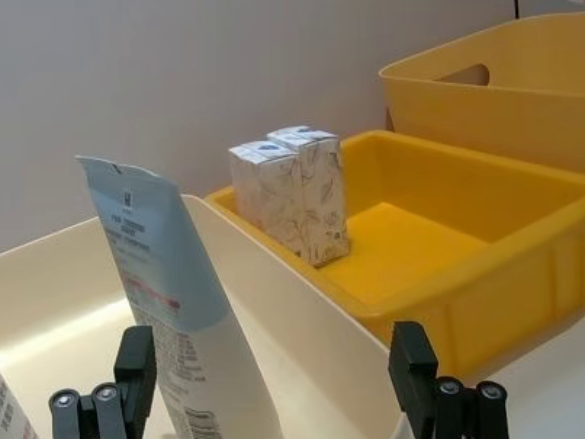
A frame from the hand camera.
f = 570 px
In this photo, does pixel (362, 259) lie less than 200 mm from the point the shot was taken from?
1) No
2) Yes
1
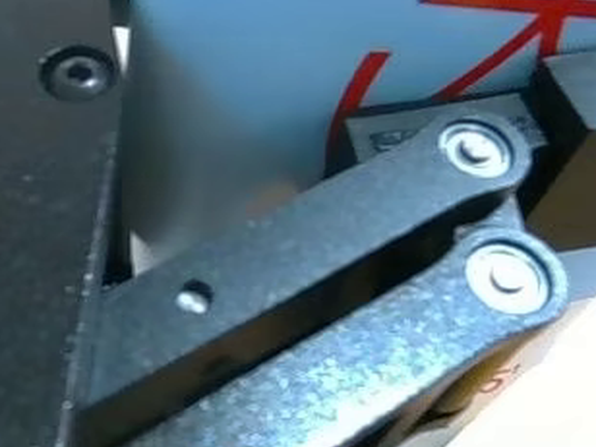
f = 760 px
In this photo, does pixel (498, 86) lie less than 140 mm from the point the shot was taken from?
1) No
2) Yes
2
